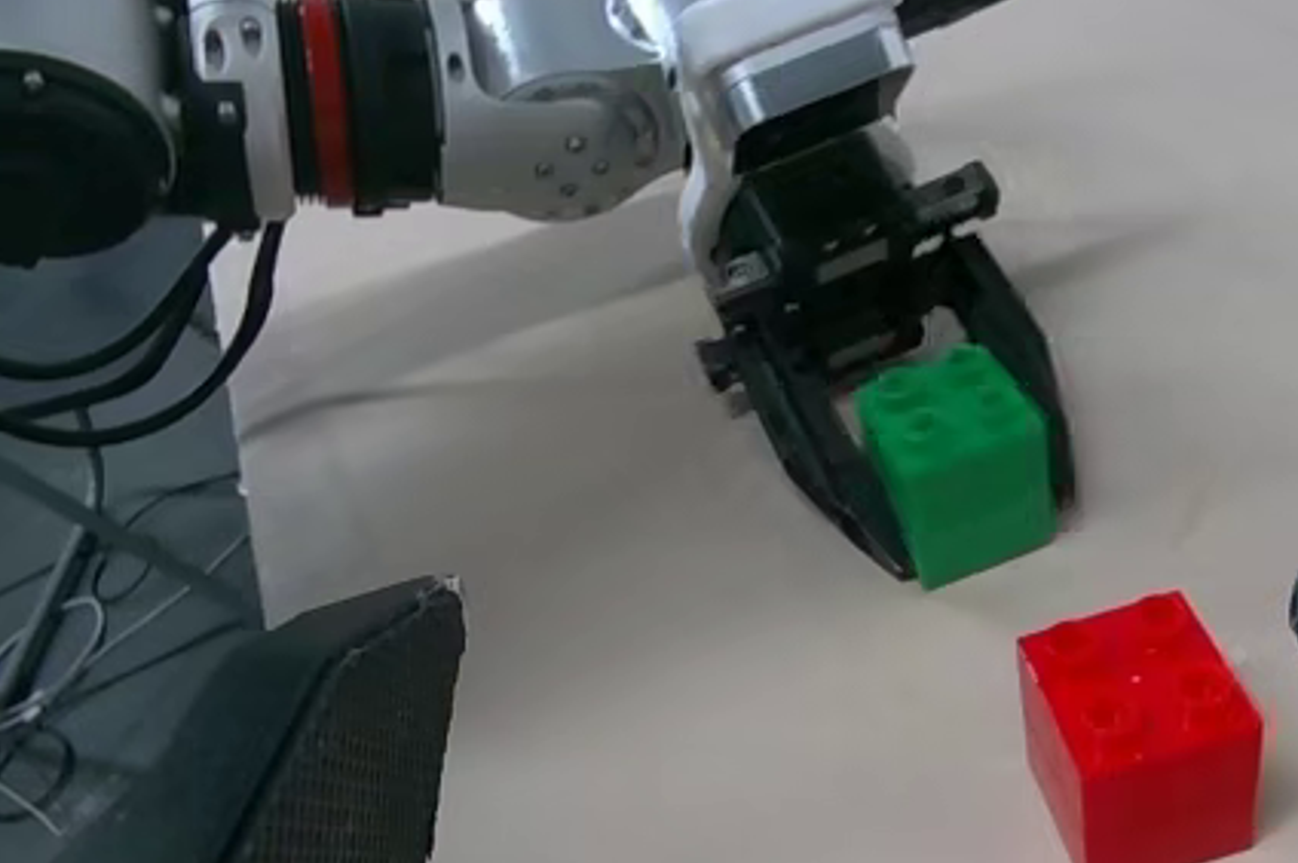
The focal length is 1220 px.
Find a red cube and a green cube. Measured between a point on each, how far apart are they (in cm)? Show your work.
Red cube: at (1143, 729), depth ≈ 18.5 cm
Green cube: at (953, 436), depth ≈ 24.6 cm
Gap across the image ≈ 5.1 cm
Depth gap = 24.6 − 18.5 = 6.1 cm
Straight-line distance = √(gap across the image² + depth gap²) = √(5.1² + 6.1²) = 8.0 cm
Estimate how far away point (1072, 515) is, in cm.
27.1
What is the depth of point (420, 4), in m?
0.320
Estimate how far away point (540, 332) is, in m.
0.378
